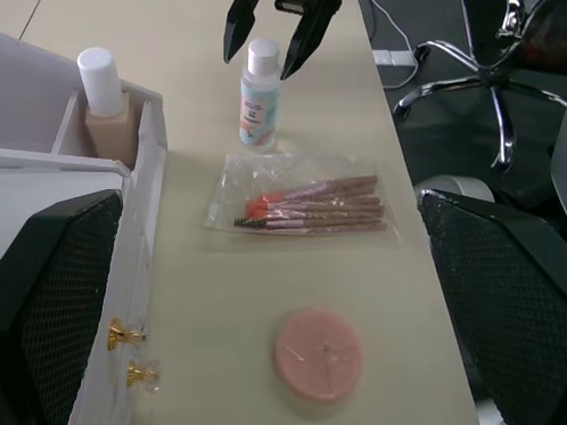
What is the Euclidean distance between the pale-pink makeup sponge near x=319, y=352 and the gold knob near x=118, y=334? 14 cm
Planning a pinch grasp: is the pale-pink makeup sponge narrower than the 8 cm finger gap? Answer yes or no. yes
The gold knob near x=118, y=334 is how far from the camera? 20 cm
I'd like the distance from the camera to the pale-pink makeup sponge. 28 cm
